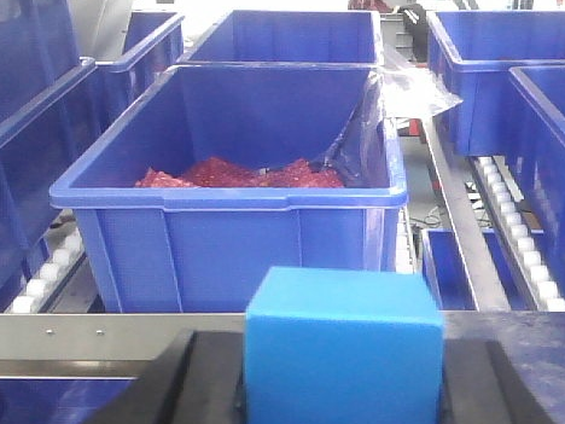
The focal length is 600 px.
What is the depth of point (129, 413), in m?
0.088
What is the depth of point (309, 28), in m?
1.274
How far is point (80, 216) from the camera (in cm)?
57.9
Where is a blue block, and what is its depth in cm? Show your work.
Position in the image: (341, 410)
Opposite edges: (244, 379), (440, 388)
Apparent size = sqrt((440 - 244)**2 + (388 - 379)**2) = 196 px
Physical size ~ 3.4 cm
Distance from the camera = focal length * physical size / apparent size = 600 * 3.4 / 196 = 10.4 cm
